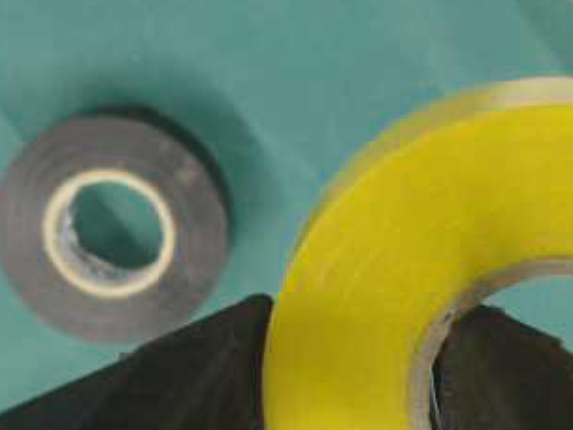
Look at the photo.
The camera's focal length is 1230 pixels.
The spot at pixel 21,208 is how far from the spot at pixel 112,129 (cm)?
Best guess: 3.5 cm.
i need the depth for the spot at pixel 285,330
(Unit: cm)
13.9 cm.
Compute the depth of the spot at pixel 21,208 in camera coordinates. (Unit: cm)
It's about 34.7 cm away.
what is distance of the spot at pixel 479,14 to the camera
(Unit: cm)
Estimated at 34.0 cm.
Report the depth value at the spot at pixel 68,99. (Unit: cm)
That's 35.4 cm.
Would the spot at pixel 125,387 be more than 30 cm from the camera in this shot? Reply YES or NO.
NO
